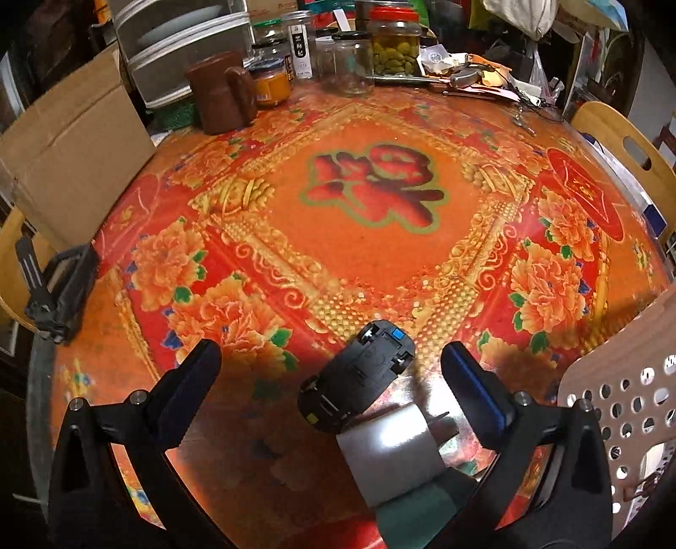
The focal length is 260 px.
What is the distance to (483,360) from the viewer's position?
136 mm

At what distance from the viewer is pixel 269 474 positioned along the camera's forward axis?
0.370ft

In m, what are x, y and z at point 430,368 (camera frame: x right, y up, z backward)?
(0.060, -0.062, -0.139)

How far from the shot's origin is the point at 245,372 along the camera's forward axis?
148 mm

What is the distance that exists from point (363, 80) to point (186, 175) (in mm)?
291

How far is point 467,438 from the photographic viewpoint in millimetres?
113

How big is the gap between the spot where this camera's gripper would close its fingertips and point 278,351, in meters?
0.045

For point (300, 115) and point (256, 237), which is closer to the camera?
point (256, 237)

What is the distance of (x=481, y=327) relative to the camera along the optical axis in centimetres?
14.8

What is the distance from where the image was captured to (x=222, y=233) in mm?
211

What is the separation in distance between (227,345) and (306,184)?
6.13 inches

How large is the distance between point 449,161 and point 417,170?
4.4cm

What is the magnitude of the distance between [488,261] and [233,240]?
206mm

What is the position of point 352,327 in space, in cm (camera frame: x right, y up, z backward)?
(1.3, -3.8, -15.9)

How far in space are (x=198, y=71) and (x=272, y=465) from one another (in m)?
0.412

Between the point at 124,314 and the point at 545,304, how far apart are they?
351 mm

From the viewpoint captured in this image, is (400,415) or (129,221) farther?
(129,221)

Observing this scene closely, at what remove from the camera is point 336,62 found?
30.5cm

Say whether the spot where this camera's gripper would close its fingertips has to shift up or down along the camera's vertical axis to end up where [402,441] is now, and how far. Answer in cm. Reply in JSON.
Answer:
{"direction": "down", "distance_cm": 4.5}

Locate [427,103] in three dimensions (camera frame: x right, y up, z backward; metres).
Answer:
(0.148, 0.250, -0.323)

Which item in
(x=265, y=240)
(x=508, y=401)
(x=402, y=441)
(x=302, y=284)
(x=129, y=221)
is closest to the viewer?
(x=508, y=401)

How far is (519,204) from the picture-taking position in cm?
20.2

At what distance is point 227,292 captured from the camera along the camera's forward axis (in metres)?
0.180

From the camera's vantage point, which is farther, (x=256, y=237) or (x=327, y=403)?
(x=256, y=237)

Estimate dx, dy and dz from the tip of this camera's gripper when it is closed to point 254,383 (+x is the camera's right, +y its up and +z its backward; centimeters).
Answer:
(-4.7, -3.8, -1.4)

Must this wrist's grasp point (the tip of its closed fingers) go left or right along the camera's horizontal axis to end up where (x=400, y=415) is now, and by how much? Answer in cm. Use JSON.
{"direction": "right", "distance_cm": 3.3}

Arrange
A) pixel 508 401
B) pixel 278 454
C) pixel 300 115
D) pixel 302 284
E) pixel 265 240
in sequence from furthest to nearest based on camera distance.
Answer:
pixel 300 115
pixel 265 240
pixel 302 284
pixel 278 454
pixel 508 401
